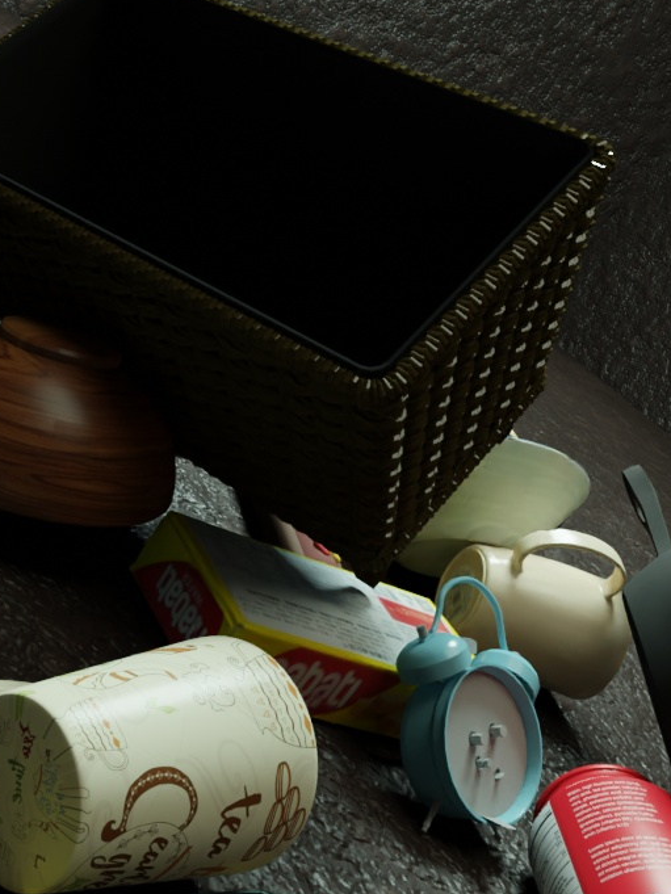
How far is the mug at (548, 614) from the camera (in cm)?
77.6
